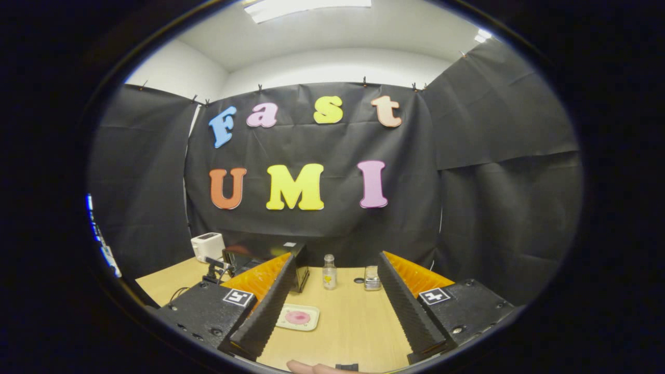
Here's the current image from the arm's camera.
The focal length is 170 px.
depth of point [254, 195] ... 953 millimetres
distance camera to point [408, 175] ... 916 millimetres
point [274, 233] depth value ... 946 millimetres
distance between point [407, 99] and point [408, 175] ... 628 millimetres
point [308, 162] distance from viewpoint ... 949 millimetres
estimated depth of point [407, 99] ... 920 millimetres
